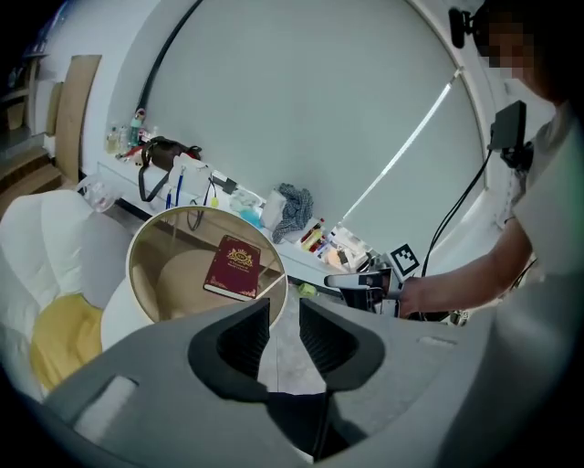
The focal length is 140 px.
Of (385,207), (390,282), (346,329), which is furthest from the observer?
(385,207)

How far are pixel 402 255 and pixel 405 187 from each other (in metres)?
1.11

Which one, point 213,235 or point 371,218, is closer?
point 213,235

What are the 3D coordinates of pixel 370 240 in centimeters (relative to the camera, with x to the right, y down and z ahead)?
(78.9, 8.7, 125.5)

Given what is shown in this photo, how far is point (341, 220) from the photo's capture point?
1.10 meters

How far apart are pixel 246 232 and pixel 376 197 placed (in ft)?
3.28

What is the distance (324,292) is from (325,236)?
0.73m

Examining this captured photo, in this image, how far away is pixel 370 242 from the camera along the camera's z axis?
1268 mm

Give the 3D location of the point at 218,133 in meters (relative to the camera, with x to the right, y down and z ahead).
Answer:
(-0.448, -0.605, 0.687)

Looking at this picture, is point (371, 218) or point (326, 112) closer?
point (326, 112)

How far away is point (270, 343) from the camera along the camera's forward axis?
0.75 m

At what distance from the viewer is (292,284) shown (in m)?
1.25

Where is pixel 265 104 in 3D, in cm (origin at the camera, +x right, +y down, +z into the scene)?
(-14.9, -72.6, 61.4)

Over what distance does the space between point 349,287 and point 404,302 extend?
0.12 m

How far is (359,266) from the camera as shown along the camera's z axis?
49.04 inches

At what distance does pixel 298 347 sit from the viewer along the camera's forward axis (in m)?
0.81

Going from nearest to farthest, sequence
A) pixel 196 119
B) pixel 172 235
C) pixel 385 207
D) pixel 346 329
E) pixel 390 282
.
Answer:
1. pixel 346 329
2. pixel 390 282
3. pixel 172 235
4. pixel 196 119
5. pixel 385 207

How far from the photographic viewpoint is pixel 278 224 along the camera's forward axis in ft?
2.83

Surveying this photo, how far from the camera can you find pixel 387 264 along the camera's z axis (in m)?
0.24

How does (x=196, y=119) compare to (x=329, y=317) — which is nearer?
(x=329, y=317)

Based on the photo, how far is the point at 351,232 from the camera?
1.19 m

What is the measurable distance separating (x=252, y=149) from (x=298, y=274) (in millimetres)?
1021

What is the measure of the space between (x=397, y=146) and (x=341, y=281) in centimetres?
108.4
